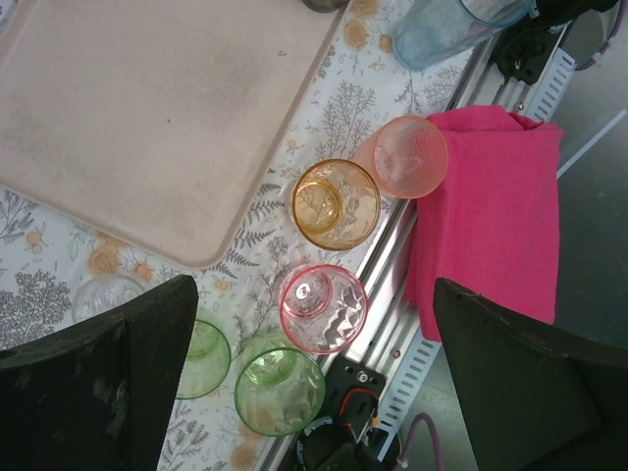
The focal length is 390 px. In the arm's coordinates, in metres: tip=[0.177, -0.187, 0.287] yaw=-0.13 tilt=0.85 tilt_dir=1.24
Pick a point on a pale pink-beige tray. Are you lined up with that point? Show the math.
Pale pink-beige tray: pixel (147, 110)
Going straight down, the gripper lands at: (259, 242)
Error right in the picture ≈ -0.114 m
Error up in the picture ≈ 0.136 m
Picture right, in the arm's axes = (cos(yaw), sin(yaw)) = (cos(-0.13), sin(-0.13)) = (0.992, -0.130)
Picture up, in the arm's axes = (-sin(yaw), cos(yaw)) = (0.130, 0.992)
Move = error right · picture right + error up · picture up = -0.114 · (0.992, -0.130) + 0.136 · (0.130, 0.992) = (-0.095, 0.150) m
Goal = tip + move = (0.177, -0.187) + (-0.095, 0.150) = (0.082, -0.037) m
Distance to move = √((-0.095)² + 0.150²) = 0.178 m
Lined up (within 0.02 m)? 0.178 ≥ 0.02, so no
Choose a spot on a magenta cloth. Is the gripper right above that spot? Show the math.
Magenta cloth: pixel (487, 230)
Going straight down, the gripper lands at: (259, 242)
Error right in the picture ≈ 0.251 m
Error up in the picture ≈ 0.015 m
Picture right, in the arm's axes = (cos(yaw), sin(yaw)) = (cos(-0.13), sin(-0.13)) = (0.992, -0.130)
Picture up, in the arm's axes = (-sin(yaw), cos(yaw)) = (0.130, 0.992)
Move = error right · picture right + error up · picture up = 0.251 · (0.992, -0.130) + 0.015 · (0.130, 0.992) = (0.251, -0.018) m
Goal = tip + move = (0.177, -0.187) + (0.251, -0.018) = (0.428, -0.205) m
Distance to move = √(0.251² + (-0.018)²) = 0.252 m
Lined up (within 0.02 m)? 0.252 ≥ 0.02, so no
